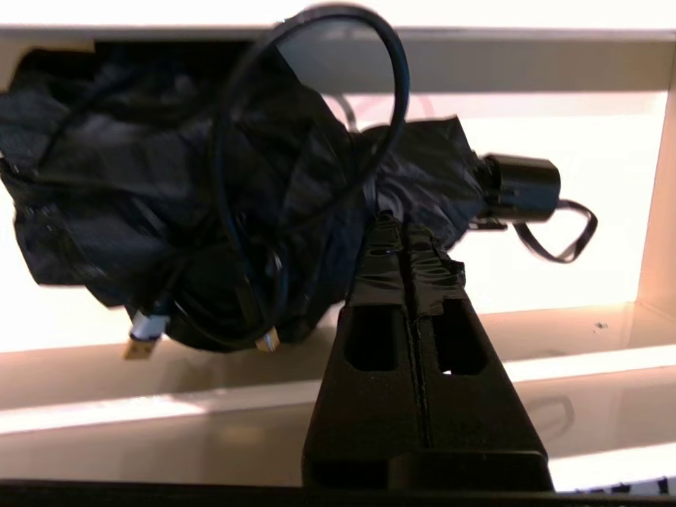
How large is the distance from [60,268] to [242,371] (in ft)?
0.32

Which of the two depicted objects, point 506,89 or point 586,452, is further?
point 506,89

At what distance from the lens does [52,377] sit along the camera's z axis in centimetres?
24.0

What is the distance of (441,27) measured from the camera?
0.13 meters

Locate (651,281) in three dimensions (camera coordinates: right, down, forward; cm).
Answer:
(21.3, 1.9, 29.5)

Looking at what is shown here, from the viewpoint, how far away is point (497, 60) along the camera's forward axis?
0.829ft

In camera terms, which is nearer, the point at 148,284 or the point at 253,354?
the point at 148,284

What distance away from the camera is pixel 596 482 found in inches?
7.36

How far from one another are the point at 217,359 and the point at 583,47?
27.8 centimetres

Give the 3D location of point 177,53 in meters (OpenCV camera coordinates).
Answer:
(-0.063, -0.079, 0.180)

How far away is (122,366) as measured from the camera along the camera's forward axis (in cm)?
24.8

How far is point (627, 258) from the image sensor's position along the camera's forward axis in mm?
300

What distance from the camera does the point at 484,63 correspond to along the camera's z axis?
25.2 cm

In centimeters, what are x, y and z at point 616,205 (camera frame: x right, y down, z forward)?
(18.4, -3.1, 28.9)

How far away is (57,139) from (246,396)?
13.8 centimetres

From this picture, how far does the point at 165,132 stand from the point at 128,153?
0.049 feet

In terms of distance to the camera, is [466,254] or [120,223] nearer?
[120,223]

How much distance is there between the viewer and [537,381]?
0.786ft

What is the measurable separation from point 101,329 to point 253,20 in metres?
0.21

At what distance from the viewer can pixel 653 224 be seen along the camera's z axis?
0.29 meters

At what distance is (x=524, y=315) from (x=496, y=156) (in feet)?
0.36
